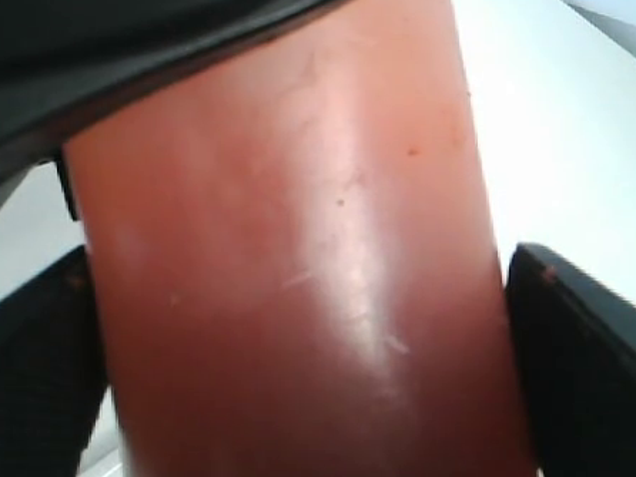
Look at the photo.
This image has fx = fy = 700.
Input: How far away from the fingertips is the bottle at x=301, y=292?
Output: Approximately 3.7 cm.
